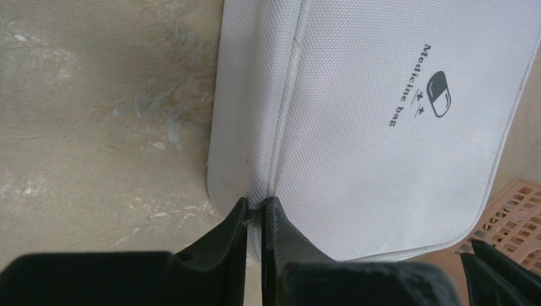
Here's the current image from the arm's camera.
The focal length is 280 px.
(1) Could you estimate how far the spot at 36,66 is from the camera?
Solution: That's 15.1 cm.
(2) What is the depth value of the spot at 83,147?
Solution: Roughly 17.1 cm.
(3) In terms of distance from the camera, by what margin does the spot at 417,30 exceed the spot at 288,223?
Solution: Close to 6.1 cm.
